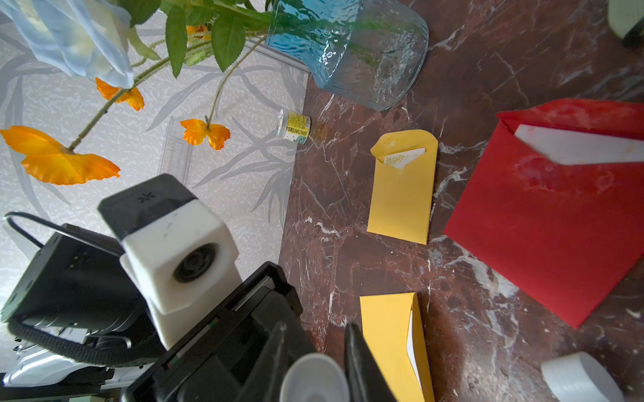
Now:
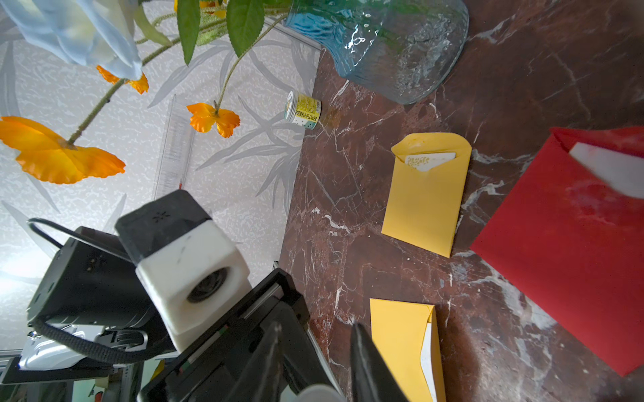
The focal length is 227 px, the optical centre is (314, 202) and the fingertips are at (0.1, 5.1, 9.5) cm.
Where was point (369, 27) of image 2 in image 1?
[338, 42]
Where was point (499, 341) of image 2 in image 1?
[473, 316]
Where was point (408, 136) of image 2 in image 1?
[383, 136]
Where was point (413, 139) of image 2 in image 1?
[387, 139]
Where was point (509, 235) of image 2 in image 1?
[474, 215]
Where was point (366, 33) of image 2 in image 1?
[336, 47]
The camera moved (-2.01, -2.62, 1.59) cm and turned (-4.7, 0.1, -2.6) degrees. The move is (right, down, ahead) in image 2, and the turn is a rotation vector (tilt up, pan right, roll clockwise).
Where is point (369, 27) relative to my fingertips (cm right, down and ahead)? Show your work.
Same point in image 1: (338, 42)
Lens distortion: small
Corrected for the turn = (338, 42) rotated by (4.7, -0.1, 2.6) degrees = (347, 14)
Shift in x = 347 - 369 = -22 px
Pixels from centre = 347 - 314 = 33 px
Depth = (focal length * move right - pixels from centre * move ahead) / shift = (227 * (-2.01) - 33 * 1.59) / (-22) = (-456.27 - 52.47) / (-22) = -508.74 / (-22) = 23.1 cm
Right of the camera ≈ 5.6 cm
Down from the camera ≈ -16.7 cm
From the fingertips = (right, down, depth) - fingertips = (5.6, -16.7, 23.1) - (0.1, 5.1, 9.5) = (5.5, -21.8, 13.6) cm
If I closed now, would that point be between the fingertips? no
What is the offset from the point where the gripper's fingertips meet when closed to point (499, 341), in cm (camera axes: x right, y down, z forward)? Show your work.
Same point in image 1: (473, 316)
Lens distortion: small
Corrected for the turn = (473, 316) rotated by (4.7, -0.1, 2.6) degrees = (462, 300)
Shift in y = 300 - 341 = -41 px
Pixels from centre = 300 - 202 = 98 px
Depth = (focal length * move down - pixels from centre * move ahead) / shift = (227 * (-2.62) - 98 * 1.59) / (-41) = (-594.74 - 155.82) / (-41) = -750.56 / (-41) = 18.3 cm
Right of the camera ≈ 15.0 cm
Down from the camera ≈ 10.5 cm
From the fingertips = (right, down, depth) - fingertips = (15.0, 10.5, 18.3) - (0.1, 5.1, 9.5) = (14.9, 5.4, 8.8) cm
If I closed now, would that point be between the fingertips? no
